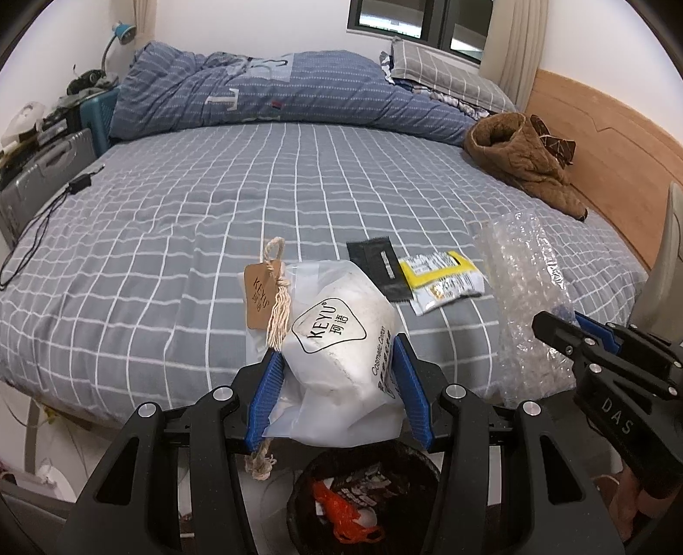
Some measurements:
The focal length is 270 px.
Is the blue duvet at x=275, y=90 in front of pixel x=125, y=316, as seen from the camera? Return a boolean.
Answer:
False
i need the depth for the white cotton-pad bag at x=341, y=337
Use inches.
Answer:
The camera is 3.5 in from the white cotton-pad bag at x=341, y=337.
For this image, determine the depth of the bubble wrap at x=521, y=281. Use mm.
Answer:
Its depth is about 155 mm.
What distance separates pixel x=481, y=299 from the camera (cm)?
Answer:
30.1 cm or so.
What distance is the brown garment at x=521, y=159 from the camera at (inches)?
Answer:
Approximately 24.6 in.
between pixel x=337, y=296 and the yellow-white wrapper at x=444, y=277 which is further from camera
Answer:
The yellow-white wrapper at x=444, y=277 is the farther one.
